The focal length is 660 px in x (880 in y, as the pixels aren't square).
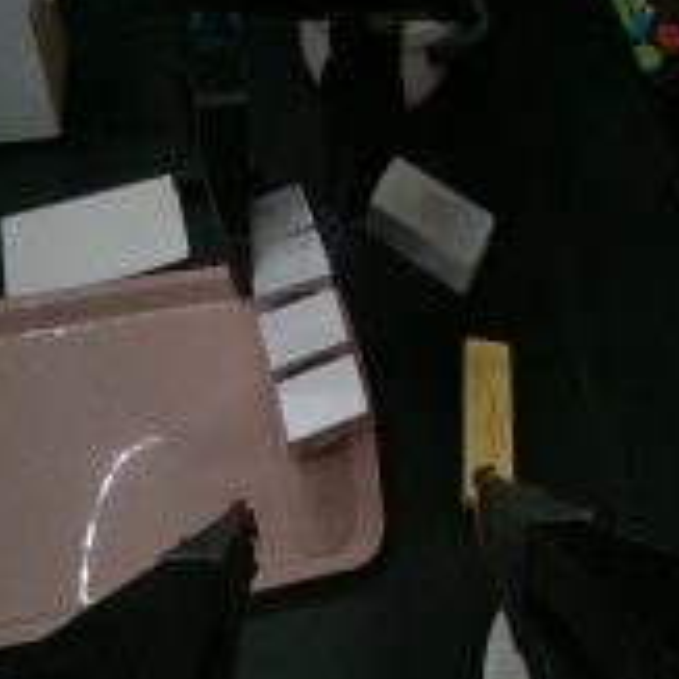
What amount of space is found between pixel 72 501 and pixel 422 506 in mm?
186

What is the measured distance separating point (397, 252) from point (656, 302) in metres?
0.172

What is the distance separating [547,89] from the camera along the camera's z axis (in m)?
0.514

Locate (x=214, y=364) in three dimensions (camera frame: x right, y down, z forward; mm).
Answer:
(-73, 11, 383)

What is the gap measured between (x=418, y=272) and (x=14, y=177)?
271mm

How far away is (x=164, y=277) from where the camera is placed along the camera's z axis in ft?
1.310

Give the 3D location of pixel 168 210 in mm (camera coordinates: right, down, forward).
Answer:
(-111, -62, 433)

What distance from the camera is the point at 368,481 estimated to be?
13.68 inches

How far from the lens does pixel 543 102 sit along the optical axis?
50.8 cm

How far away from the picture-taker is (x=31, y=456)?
352 mm

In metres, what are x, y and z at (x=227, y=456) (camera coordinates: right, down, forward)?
(-0.061, 0.048, 0.357)

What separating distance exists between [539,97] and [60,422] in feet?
1.256

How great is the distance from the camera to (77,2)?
52.7cm

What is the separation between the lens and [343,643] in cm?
31.6

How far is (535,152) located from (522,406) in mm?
167

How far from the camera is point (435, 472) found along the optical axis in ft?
1.186

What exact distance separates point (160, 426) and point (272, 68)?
24.2cm

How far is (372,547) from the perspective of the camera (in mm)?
329

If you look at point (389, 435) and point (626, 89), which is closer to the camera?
point (389, 435)

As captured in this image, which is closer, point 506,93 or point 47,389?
point 47,389
